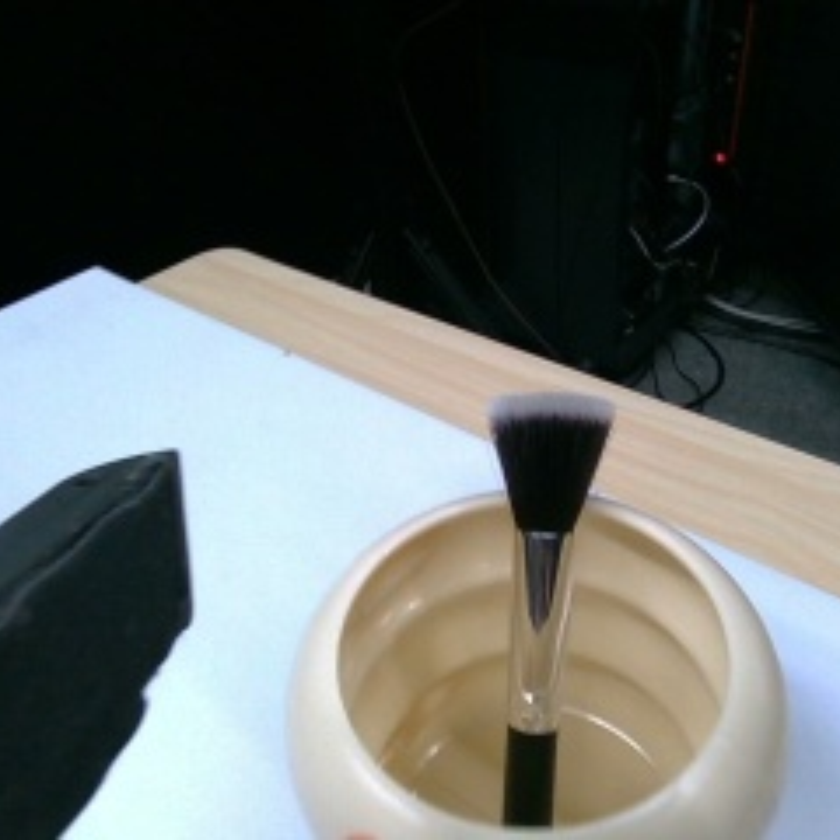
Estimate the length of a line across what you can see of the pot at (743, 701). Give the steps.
Physical span ~ 9.5 cm
Edge pixels: (299, 666), (778, 666)
Span in pixels = 778 - 299 = 479 px
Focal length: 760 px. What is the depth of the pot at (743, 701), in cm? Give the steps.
Depth = focal length * physical span / span in pixels = 760 * 9.5 / 479 = 15.1 cm
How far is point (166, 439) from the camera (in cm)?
37.2
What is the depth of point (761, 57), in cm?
146.5
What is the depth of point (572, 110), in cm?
120.8
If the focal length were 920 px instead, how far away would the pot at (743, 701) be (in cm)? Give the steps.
Depth = focal length * physical span / span in pixels = 920 * 9.5 / 479 = 18.2 cm
